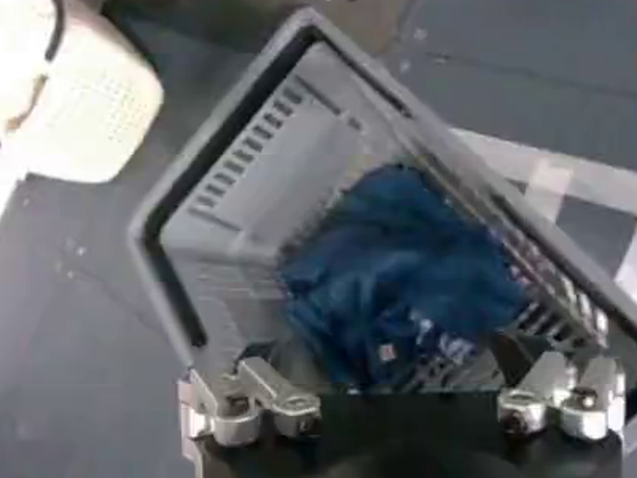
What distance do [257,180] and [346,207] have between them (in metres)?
0.114

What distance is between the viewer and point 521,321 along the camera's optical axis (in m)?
0.501

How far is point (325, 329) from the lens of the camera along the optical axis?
577 mm

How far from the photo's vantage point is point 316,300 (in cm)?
58.1

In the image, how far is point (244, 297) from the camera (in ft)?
1.883

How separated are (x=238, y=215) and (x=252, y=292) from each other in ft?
0.279

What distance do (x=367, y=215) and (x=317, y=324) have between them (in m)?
0.132

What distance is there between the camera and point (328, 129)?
55.7 centimetres

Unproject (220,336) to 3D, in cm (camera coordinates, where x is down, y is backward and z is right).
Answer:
(9.0, -50.1, -8.9)

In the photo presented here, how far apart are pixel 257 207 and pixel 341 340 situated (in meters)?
0.170

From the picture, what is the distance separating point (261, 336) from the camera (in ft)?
1.764

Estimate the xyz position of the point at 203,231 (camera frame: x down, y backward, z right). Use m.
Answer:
(-0.008, -0.569, -0.120)

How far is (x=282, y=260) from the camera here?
2.125 ft

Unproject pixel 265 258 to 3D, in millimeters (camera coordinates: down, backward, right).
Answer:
(23, -635, -61)

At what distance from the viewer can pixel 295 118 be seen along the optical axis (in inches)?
20.76

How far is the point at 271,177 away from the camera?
0.565 metres
